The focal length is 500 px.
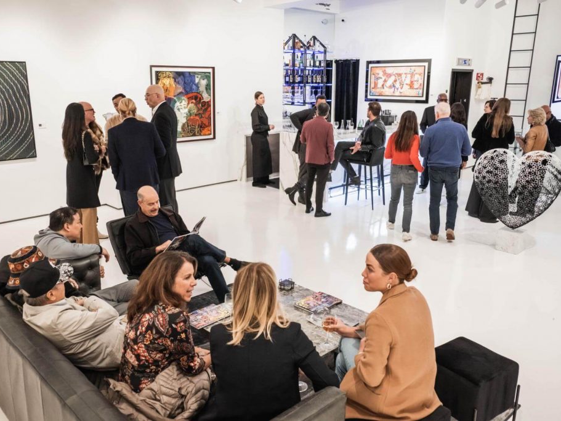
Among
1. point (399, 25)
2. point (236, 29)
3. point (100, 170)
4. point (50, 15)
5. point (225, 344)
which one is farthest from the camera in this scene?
point (399, 25)

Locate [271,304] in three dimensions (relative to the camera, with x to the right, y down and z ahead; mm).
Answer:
(-39, 394, 2121)

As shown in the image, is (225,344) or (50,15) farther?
(50,15)

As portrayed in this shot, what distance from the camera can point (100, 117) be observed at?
747cm

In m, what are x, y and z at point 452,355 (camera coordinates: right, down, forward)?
(0.96, 0.81, 2.82)

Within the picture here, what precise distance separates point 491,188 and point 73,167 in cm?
462

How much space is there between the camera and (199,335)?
3246 mm

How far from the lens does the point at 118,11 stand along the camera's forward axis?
7.37m

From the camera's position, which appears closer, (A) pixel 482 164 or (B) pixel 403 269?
(B) pixel 403 269

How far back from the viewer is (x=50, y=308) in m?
2.47

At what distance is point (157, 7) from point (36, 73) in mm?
2176

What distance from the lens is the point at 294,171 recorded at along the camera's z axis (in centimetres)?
821

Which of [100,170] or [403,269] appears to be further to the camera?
[100,170]

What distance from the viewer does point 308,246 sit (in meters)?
5.99

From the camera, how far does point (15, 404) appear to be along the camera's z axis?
8.31 ft

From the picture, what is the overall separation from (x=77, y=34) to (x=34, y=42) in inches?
24.1

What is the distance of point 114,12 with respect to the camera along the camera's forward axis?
7.33 metres

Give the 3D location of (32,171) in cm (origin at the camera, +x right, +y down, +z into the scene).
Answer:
(-342, -53, 693)

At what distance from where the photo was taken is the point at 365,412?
2.27m

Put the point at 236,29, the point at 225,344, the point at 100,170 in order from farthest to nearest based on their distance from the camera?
the point at 236,29, the point at 100,170, the point at 225,344

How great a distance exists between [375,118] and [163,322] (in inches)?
219

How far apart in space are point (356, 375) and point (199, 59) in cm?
726

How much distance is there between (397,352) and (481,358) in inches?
37.7
